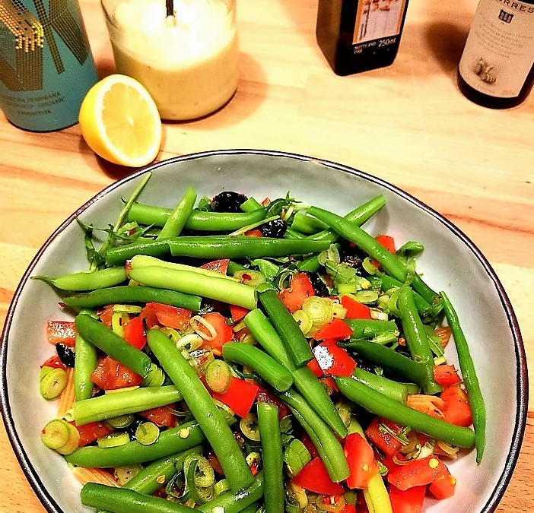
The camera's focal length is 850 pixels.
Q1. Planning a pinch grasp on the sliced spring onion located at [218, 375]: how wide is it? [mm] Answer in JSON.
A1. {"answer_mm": 13}

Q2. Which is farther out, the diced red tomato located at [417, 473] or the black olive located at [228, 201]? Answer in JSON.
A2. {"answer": "black olive"}

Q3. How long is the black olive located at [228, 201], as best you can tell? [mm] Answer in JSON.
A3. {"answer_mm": 21}

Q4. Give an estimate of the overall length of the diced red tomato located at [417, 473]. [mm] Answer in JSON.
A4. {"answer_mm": 28}

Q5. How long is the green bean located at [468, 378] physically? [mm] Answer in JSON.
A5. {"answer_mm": 88}

